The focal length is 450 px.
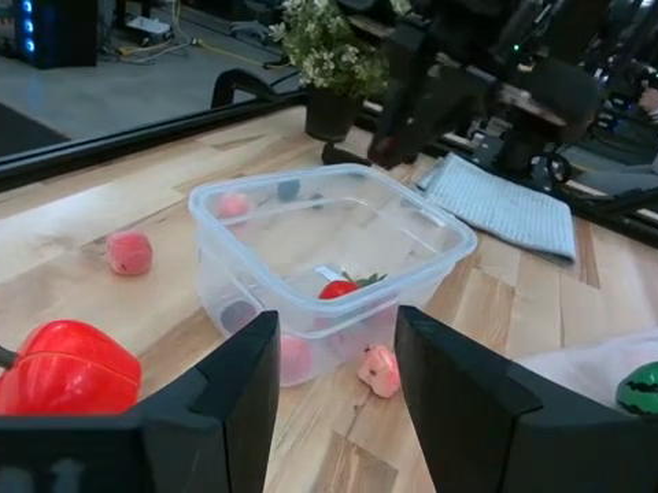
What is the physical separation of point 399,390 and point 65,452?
0.893 feet

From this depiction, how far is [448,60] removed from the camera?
0.292m

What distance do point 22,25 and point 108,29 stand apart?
744 mm

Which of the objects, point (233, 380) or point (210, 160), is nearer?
point (233, 380)

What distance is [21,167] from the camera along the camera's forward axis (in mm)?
346

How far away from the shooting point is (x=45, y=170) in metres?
0.366

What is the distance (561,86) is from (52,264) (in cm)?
33.4

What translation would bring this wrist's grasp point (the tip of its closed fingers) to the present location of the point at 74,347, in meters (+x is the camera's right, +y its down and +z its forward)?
(-0.113, 0.024, 0.075)

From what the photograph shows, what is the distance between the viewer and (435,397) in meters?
0.083

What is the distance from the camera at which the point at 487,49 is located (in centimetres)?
27.9

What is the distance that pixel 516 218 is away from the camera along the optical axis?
569mm

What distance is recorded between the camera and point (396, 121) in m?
0.301

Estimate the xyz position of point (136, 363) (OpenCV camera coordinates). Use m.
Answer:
(-0.094, 0.057, 0.208)

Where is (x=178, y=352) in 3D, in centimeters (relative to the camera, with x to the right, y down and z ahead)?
(-9.1, 6.4, 26.0)

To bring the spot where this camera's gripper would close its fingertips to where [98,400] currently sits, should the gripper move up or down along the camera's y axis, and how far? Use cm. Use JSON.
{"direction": "down", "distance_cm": 4.5}

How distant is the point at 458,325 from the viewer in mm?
366

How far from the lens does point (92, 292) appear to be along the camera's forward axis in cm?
27.7

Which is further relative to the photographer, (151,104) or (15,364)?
(151,104)

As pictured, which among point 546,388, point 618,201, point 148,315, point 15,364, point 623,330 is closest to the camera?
point 546,388

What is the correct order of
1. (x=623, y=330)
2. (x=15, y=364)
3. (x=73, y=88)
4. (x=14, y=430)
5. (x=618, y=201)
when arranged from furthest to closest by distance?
(x=73, y=88) → (x=618, y=201) → (x=623, y=330) → (x=15, y=364) → (x=14, y=430)

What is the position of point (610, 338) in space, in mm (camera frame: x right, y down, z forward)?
(245, 81, 403)

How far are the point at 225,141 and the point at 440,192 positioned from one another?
0.276 m

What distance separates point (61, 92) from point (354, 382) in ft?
10.075

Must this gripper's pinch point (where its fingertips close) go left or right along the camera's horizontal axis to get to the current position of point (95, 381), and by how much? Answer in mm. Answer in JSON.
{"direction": "left", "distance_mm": 101}

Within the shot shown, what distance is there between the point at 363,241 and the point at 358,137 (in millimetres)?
364

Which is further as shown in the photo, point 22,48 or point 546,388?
point 22,48

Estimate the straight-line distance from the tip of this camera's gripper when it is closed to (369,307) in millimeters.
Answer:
124
